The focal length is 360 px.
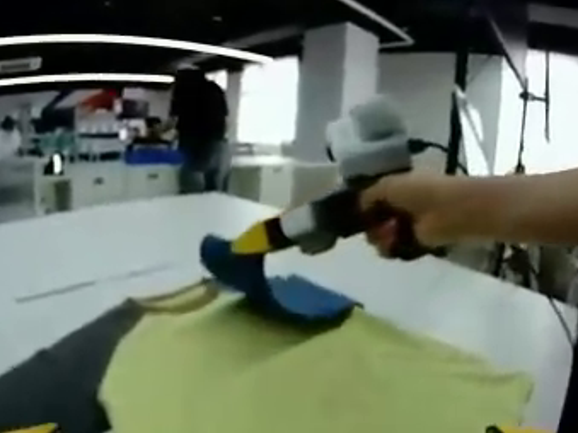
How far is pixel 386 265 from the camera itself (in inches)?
25.54

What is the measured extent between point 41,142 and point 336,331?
604.2 centimetres

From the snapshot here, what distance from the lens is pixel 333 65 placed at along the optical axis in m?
4.335

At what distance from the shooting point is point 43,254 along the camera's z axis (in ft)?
1.894

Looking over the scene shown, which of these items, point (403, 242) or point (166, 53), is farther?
point (166, 53)

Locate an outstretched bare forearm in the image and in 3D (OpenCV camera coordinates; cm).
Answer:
(566,193), at (20.9, -2.8, 21.4)

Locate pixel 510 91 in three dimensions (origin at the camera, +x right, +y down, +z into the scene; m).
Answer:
(2.816, -1.728, 3.826)

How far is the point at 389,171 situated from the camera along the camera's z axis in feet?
0.987

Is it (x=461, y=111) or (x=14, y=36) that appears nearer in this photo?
(x=461, y=111)

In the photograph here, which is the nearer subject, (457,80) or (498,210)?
(498,210)

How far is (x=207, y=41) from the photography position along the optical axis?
17.162 feet

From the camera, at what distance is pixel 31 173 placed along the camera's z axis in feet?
5.842

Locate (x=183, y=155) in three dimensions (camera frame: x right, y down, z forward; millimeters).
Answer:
(-752, -453, 2516)

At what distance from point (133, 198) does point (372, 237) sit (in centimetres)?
233.3

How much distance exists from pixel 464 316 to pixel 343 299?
18.2 cm

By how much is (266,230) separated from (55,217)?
84.0cm

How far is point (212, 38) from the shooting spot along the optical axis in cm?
518.8

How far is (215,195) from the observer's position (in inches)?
48.69
